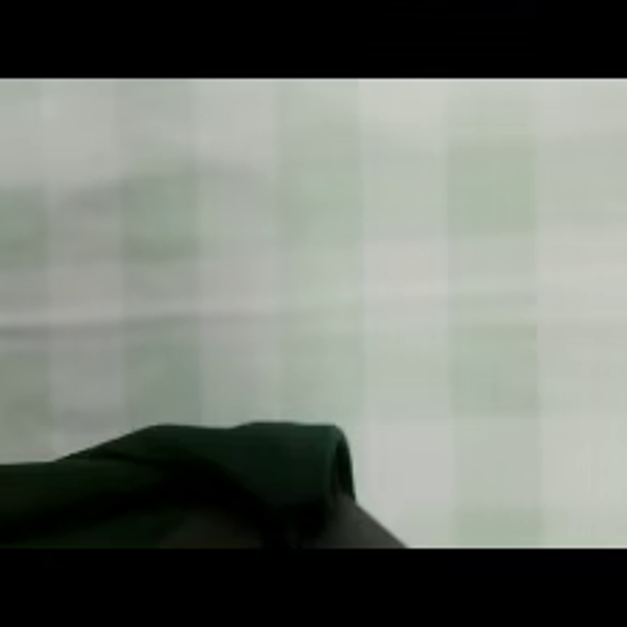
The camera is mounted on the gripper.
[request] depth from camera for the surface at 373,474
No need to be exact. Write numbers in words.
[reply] Thirty-one centimetres
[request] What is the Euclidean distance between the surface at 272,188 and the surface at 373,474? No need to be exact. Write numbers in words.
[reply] Fifteen centimetres
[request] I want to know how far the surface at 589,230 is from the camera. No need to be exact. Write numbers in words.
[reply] Twenty-nine centimetres
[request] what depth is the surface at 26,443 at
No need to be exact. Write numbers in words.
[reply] Thirty-three centimetres
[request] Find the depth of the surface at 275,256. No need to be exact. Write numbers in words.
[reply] Thirty-one centimetres
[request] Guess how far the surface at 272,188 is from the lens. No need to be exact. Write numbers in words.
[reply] Thirty-one centimetres
